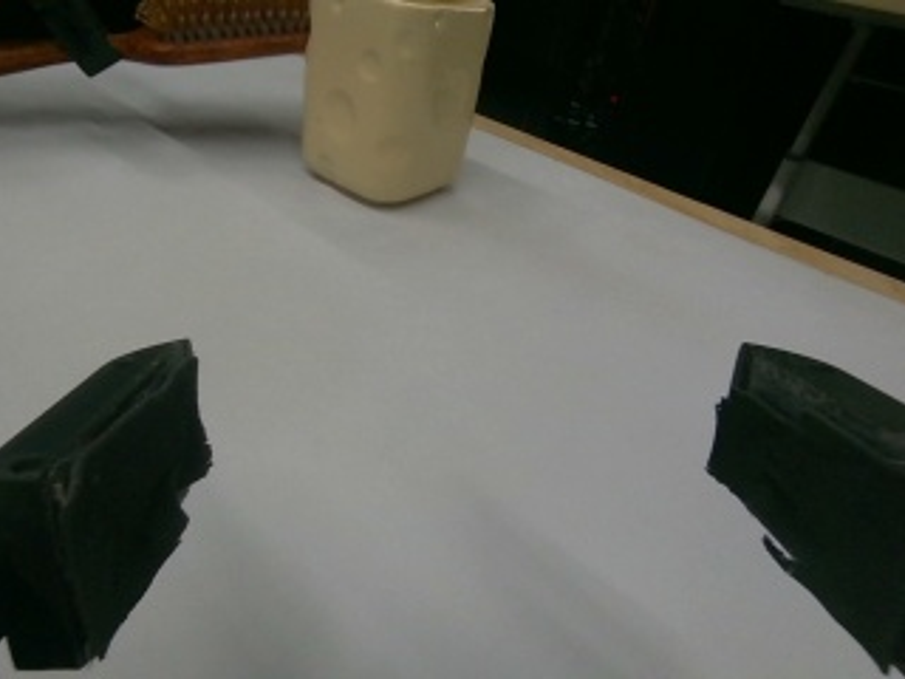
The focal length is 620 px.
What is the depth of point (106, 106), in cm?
44.1
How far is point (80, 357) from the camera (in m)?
0.23
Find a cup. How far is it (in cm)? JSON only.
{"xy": [397, 91], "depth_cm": 32.0}
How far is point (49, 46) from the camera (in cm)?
36.7
